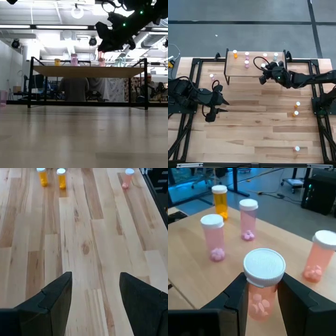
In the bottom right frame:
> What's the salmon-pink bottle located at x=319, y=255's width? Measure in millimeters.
~24 mm
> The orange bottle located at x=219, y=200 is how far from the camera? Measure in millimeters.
~274 mm
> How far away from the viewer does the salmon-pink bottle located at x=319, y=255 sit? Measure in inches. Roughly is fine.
~6 in
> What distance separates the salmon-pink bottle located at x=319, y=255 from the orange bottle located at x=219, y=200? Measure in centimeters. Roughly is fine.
~20 cm
